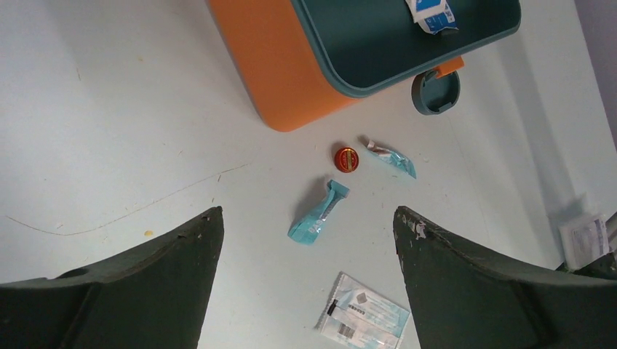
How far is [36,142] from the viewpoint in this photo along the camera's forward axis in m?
0.216

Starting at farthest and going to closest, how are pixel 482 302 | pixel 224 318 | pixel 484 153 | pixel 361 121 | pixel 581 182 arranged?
pixel 581 182, pixel 484 153, pixel 361 121, pixel 224 318, pixel 482 302

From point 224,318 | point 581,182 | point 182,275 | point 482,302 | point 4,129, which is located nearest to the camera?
point 482,302

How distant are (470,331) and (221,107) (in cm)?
25.0

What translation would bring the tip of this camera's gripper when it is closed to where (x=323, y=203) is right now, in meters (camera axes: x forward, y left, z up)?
(0.148, -0.014, -0.008)

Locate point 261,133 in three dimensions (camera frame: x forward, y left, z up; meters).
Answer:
(0.290, 0.045, 0.038)

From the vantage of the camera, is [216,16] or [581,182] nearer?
[216,16]

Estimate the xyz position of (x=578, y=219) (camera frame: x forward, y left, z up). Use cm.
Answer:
(50.2, -43.4, -7.3)

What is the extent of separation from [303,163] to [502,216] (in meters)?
0.313

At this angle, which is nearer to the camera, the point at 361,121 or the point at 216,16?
the point at 216,16

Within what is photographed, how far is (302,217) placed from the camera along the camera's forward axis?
0.984 feet

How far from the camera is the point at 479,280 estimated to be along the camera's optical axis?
0.074m

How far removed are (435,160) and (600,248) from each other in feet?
1.162

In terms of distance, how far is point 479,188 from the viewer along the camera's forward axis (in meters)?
0.419

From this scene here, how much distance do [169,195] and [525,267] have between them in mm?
240

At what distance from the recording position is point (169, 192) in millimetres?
250

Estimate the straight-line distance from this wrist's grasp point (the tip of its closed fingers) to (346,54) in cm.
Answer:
12.2

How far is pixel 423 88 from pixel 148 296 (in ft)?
0.718

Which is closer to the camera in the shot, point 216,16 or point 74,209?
point 74,209

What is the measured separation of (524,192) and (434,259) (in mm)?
462

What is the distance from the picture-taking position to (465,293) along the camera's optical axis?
0.080 meters

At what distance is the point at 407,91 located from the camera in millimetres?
377

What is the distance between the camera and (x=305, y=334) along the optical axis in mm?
291

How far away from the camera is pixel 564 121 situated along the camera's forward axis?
53.6 centimetres

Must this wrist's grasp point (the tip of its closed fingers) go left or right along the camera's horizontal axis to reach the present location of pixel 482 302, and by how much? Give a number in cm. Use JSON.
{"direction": "right", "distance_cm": 4.2}

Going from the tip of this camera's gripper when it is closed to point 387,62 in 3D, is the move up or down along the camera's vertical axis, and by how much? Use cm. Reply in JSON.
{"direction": "up", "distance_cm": 9.6}

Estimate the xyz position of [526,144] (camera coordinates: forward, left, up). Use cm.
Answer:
(47.8, -33.2, 4.7)
